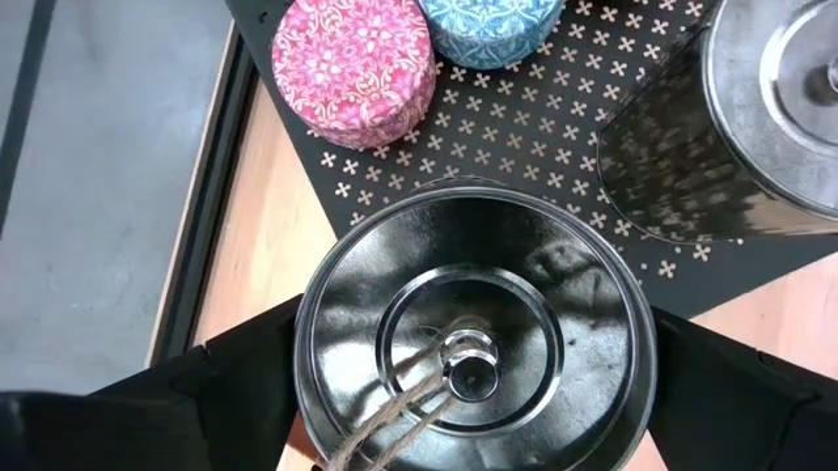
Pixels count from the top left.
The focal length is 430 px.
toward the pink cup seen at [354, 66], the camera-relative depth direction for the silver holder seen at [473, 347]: farther
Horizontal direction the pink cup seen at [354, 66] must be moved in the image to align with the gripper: right.
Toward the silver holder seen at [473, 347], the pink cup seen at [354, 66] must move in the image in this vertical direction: down.
